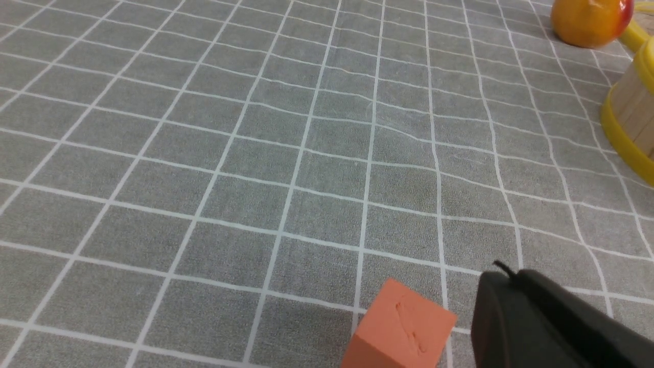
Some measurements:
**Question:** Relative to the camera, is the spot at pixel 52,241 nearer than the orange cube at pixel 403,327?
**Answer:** no

